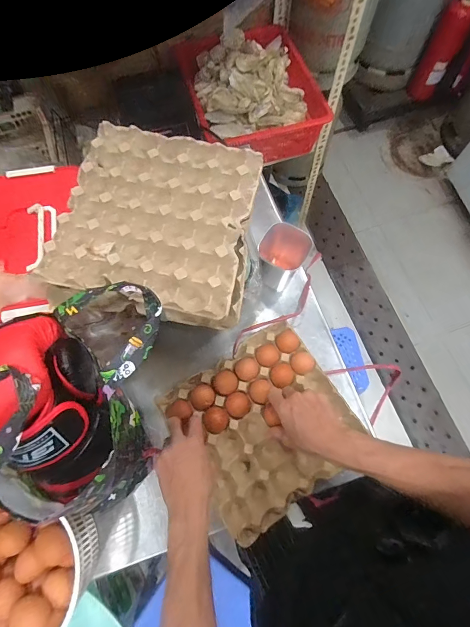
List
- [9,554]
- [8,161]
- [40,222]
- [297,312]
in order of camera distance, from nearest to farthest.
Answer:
[9,554] → [40,222] → [297,312] → [8,161]

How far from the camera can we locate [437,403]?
1424 millimetres

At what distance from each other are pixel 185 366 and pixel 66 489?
29.1 cm

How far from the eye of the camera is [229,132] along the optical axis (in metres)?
1.010

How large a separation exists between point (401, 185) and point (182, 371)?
1610 mm

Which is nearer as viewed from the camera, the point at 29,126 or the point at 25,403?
the point at 25,403

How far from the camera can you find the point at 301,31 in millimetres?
1142

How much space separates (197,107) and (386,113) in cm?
132.1

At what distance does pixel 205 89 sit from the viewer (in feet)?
3.537

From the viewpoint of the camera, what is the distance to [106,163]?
578mm

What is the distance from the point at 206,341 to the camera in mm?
719

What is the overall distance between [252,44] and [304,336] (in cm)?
98.3

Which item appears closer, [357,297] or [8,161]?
[8,161]

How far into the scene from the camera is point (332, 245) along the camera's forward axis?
1.629 meters

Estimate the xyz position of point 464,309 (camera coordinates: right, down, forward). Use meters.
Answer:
(1.020, -0.016, 1.537)

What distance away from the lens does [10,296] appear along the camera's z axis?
1.939ft

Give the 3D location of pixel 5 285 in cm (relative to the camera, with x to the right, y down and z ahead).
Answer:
(-39.4, -4.8, 59.4)

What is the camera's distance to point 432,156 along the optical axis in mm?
1804

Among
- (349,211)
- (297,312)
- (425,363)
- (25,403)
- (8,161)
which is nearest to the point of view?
(25,403)

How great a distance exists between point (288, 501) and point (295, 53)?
4.009 feet

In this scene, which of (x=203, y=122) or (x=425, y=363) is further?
(x=425, y=363)

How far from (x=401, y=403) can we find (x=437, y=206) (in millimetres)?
980

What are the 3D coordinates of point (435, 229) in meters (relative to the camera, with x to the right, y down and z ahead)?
(0.950, -0.396, 1.639)
